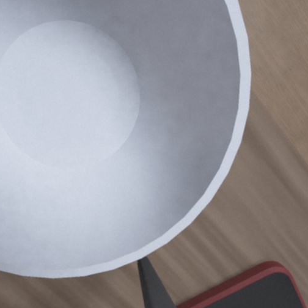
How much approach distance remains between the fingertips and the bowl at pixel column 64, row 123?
1 inch along the approach axis.
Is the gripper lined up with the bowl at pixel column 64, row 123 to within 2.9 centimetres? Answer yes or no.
no
